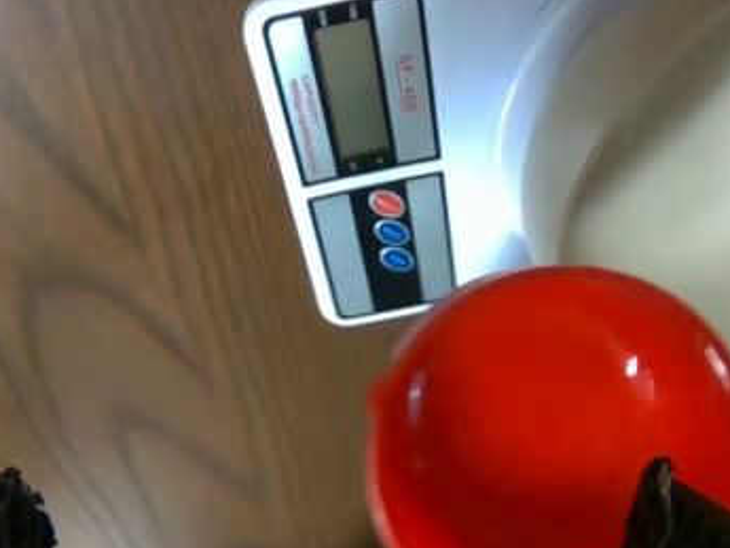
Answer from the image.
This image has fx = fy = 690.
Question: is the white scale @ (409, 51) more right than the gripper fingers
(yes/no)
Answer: yes

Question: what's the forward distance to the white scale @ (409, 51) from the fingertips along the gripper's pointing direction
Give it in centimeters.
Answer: 18.3 centimeters

